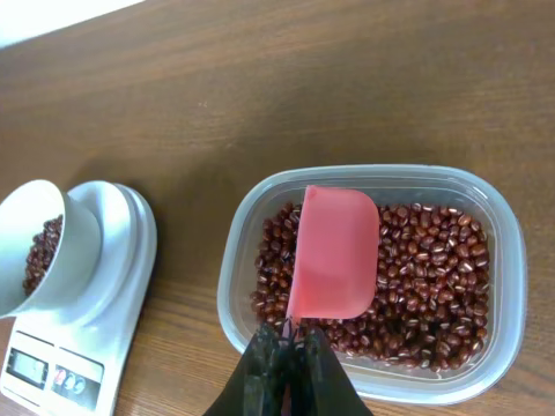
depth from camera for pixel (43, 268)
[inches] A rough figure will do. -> about 14in
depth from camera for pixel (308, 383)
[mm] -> about 65mm
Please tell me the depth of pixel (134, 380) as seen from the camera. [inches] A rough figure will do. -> about 13in
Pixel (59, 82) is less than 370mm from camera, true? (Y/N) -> N
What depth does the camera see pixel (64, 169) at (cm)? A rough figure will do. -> about 49cm
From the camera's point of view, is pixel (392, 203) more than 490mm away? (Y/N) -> N
